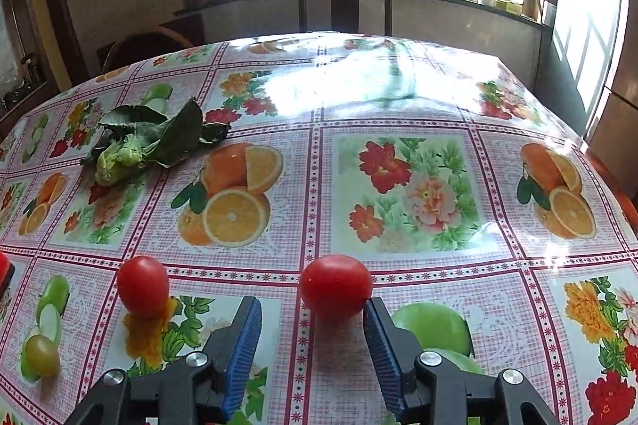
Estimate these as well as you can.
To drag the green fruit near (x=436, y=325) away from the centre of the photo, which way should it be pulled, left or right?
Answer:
right
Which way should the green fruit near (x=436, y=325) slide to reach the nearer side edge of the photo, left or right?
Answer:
right
